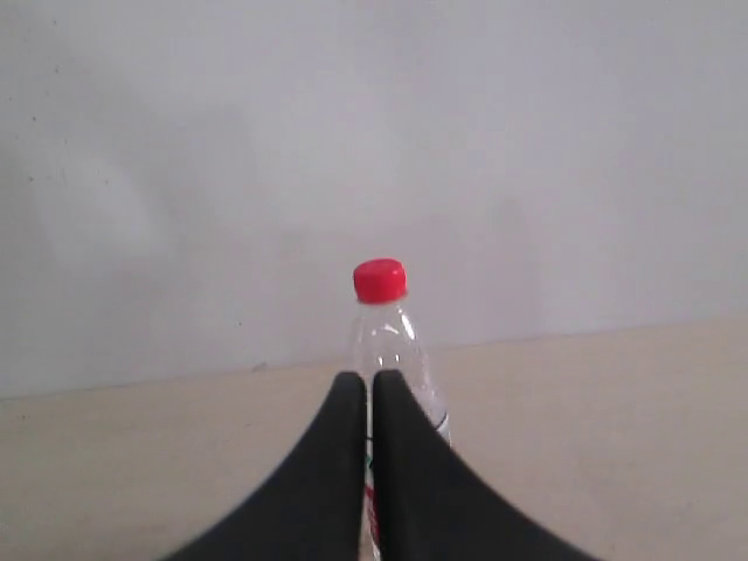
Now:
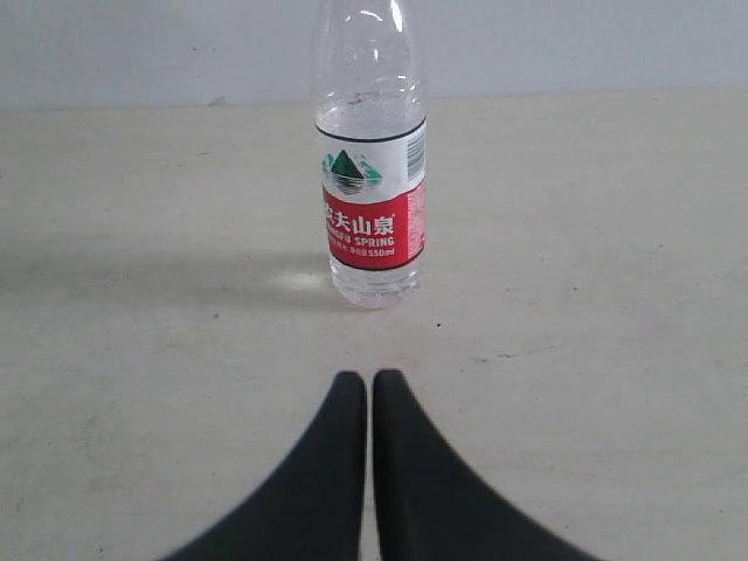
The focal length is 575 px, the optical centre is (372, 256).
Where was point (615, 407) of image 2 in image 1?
out of view
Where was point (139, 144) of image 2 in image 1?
[191, 416]
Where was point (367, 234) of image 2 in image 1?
hidden
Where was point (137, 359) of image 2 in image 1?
out of view
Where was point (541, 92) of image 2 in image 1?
[550, 333]
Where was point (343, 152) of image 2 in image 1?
hidden
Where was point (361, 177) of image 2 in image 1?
hidden
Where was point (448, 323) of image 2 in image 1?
out of view
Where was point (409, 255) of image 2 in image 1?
hidden
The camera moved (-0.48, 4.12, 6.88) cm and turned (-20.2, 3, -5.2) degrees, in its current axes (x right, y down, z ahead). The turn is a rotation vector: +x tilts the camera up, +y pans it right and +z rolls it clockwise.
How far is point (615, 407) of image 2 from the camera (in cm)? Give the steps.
Match in image 1: out of view, so can't triangulate
Depth by eye ≈ 31.5 cm
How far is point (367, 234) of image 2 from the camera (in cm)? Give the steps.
Match in image 1: hidden, so can't triangulate
Depth by eye ≈ 35.0 cm
